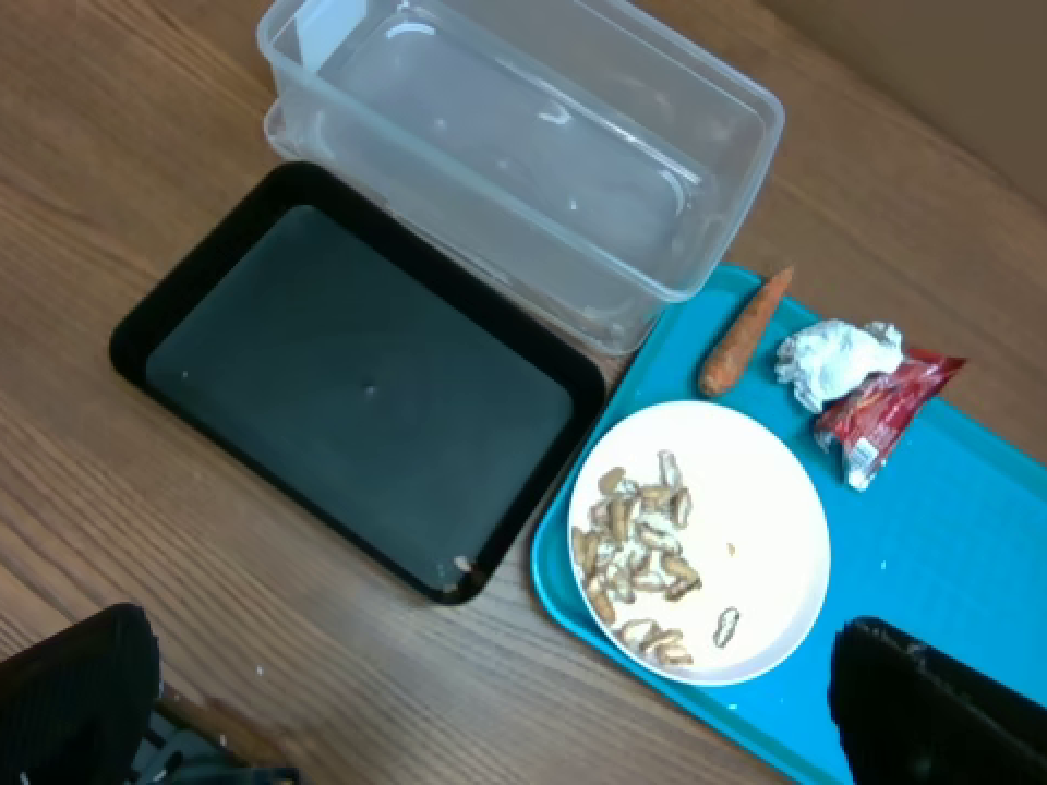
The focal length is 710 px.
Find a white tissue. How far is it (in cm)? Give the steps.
Location: (832, 352)
Opposite edges: (788, 383), (893, 326)
Size in the image = sqrt((893 - 788)**2 + (383 - 326)**2) = 119 px
Real size ~ 8.8 cm
Depth = focal length * real size / size in the image = 710 * 8.8 / 119 = 52.5 cm
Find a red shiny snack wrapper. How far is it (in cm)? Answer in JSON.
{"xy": [867, 421], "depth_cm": 51.4}
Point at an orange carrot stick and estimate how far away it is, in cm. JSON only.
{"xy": [725, 367], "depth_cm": 50.4}
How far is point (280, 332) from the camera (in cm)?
47.3
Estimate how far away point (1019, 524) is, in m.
0.545
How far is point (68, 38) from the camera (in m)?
0.506
